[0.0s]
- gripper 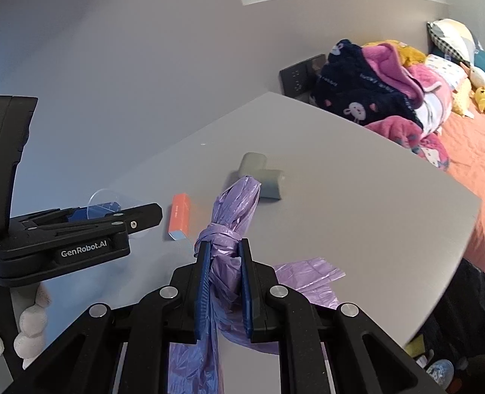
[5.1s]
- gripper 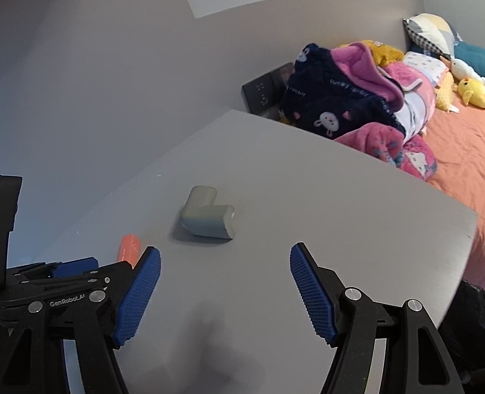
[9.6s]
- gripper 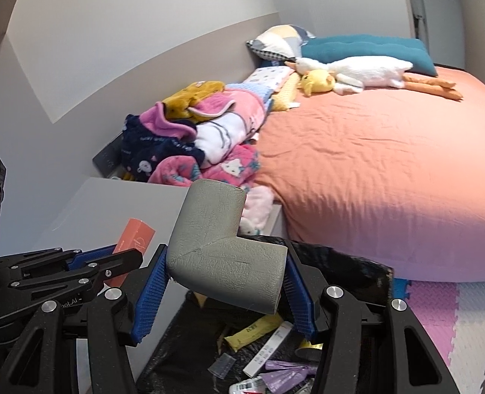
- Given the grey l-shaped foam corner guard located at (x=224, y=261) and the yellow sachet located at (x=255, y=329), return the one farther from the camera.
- the yellow sachet
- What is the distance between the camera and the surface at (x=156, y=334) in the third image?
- about 30.4 cm
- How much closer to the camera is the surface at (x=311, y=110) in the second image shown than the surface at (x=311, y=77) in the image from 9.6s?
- 70.4 cm
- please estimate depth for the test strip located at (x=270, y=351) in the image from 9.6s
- about 40.4 cm
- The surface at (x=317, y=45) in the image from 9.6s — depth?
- about 140.6 cm
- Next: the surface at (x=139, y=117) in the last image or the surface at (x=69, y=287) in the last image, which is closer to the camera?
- the surface at (x=69, y=287) in the last image
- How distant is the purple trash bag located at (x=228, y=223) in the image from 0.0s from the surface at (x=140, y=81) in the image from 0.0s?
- about 34.9 cm
